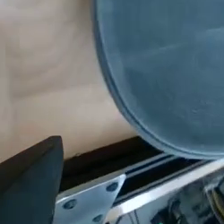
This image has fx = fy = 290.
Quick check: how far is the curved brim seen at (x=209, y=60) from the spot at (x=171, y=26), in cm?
3.1 cm
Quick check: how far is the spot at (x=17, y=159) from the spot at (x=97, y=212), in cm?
16.6 cm
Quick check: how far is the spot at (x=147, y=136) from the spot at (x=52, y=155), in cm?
5.1 cm
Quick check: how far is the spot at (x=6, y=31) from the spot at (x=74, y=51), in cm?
3.2 cm
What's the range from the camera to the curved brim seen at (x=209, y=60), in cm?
14.0 cm
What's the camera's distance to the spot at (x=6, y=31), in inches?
4.1 in
